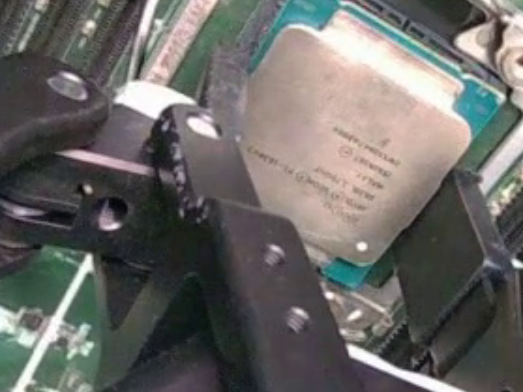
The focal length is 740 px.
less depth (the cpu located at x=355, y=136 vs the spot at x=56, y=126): spot at x=56, y=126
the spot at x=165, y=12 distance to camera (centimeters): 14.8
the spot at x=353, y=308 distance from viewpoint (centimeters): 17.5
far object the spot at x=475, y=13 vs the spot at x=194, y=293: spot at x=475, y=13
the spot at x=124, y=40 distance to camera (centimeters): 15.0
